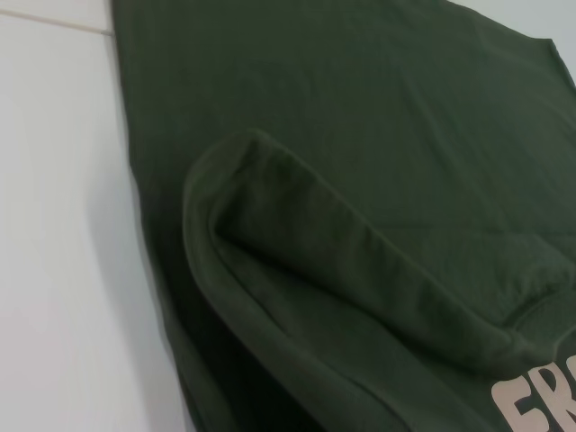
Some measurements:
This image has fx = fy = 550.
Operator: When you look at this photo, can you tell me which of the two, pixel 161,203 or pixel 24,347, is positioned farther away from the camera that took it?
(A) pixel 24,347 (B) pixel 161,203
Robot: (B)
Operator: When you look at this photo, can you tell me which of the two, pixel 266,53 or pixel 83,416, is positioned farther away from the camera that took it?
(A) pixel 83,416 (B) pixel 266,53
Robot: (B)
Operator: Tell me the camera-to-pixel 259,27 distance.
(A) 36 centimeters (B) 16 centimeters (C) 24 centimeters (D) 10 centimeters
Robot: (A)
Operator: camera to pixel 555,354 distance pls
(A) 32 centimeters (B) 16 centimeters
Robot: (A)
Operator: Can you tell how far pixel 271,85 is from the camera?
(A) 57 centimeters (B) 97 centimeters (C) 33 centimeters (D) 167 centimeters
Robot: (C)
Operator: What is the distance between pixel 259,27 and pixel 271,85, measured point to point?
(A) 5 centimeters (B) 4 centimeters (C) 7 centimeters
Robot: (A)
